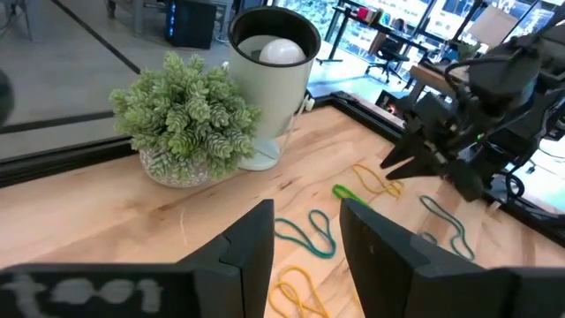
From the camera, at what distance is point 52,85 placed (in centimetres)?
193.3

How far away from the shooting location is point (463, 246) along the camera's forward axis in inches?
16.80

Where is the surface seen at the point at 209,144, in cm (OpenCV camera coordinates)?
(-7.2, -1.7, 27.5)

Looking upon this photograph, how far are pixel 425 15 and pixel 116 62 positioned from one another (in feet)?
11.451

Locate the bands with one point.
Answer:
(323,254)

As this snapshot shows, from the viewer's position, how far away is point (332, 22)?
13.474 ft

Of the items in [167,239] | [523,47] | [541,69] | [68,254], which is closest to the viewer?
[68,254]

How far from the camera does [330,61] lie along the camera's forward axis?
13.447 feet

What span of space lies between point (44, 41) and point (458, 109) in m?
3.153

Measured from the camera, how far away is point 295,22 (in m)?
0.357

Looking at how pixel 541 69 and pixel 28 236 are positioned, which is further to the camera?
pixel 541 69

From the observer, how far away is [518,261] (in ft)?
1.451

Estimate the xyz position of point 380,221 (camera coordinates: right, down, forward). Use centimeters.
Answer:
(2.8, 1.7, 8.4)

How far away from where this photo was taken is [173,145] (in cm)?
25.8

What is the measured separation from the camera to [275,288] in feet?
0.912

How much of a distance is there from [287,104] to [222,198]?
14.2 cm

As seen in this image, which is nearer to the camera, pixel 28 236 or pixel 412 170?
pixel 28 236

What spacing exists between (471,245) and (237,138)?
40.1 cm
